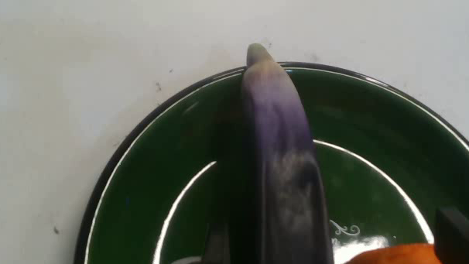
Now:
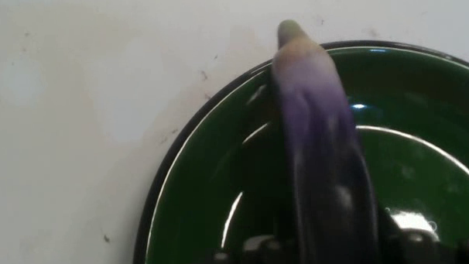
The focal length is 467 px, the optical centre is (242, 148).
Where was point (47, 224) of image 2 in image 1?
[2, 215]
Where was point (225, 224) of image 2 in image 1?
[168, 220]
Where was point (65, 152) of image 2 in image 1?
[23, 150]
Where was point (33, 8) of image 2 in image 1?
[4, 20]
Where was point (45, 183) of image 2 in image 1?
[3, 177]
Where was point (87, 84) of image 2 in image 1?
[49, 89]
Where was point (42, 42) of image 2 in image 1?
[9, 51]
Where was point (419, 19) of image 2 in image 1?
[358, 46]
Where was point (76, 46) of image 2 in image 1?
[41, 56]
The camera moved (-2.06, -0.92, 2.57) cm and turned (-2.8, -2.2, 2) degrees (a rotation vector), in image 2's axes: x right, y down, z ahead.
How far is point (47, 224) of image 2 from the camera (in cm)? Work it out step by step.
Match in image 1: (2, 215)
Lens distortion: small
With the camera's turn undone = (2, 215) rotated by (2.8, 2.2, -2) degrees = (28, 199)
Disparity in y = 199 - 224 = -25 px
Pixels from centre = 199 - 148 = 51 px
Depth = (focal length × move down - pixels from centre × move ahead) / disparity = (467 × (-0.92) - 51 × 2.57) / (-25) = (-429.64 - 131.07) / (-25) = -560.71 / (-25) = 22.4 cm
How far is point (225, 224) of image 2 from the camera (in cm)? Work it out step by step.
Match in image 1: (168, 220)
Lens distortion: small
With the camera's turn undone = (168, 220) rotated by (2.8, 2.2, -2) degrees = (189, 199)
Disparity in x = 189 - 225 = -36 px
Pixels from centre = 189 - 242 = -53 px
Depth = (focal length × move right - pixels from centre × move ahead) / disparity = (467 × (-2.06) - (-53) × 2.57) / (-36) = (-962.02 - (-136.21)) / (-36) = -825.81 / (-36) = 22.9 cm
